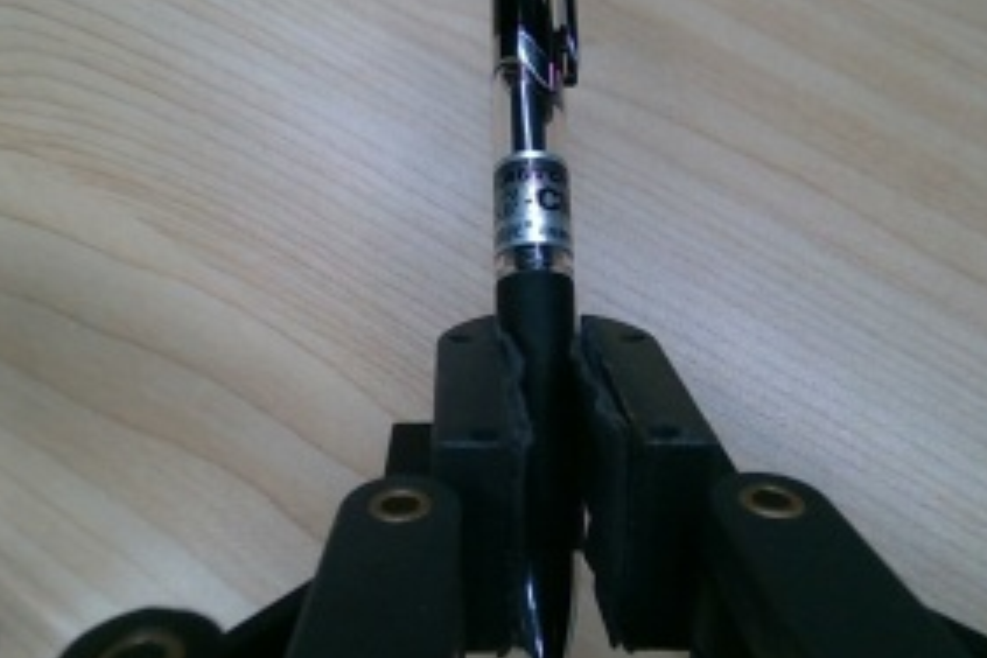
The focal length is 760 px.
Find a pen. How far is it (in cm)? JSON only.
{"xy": [544, 246], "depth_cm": 10.7}
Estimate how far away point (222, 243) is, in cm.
16.6
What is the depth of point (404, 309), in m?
0.160
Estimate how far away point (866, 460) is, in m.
0.147
